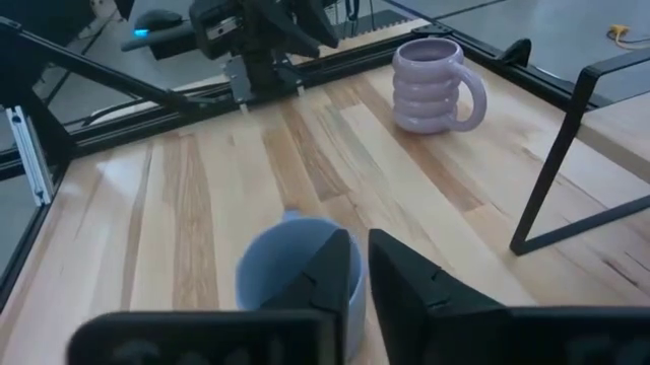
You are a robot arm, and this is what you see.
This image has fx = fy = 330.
**Question:** As a diptych made by cutting this image in two, which panel omits the mug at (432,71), left or right?
A. right B. left
**Answer:** B. left

**Question:** Suppose the picture were reflected as in a mirror. Where would the gripper sit relative to the mug, left or right?
A. left B. right
**Answer:** B. right

**Question:** If a tag for the gripper must sit beside it facing the handle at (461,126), should it go on the gripper's left or right side?
A. left B. right
**Answer:** B. right

**Question:** If the photo were flipped upside down, which of the handle or the mug would end up nearer the bottom edge?
A. the handle B. the mug
**Answer:** B. the mug

**Question:** If this picture were projected onto a translucent screen, which side would the handle be on for someone watching from behind it: right or left?
A. left B. right
**Answer:** A. left

**Question:** Printing this photo line by line beginning at the top, would the handle start printing earlier than the mug?
A. yes B. no
**Answer:** B. no

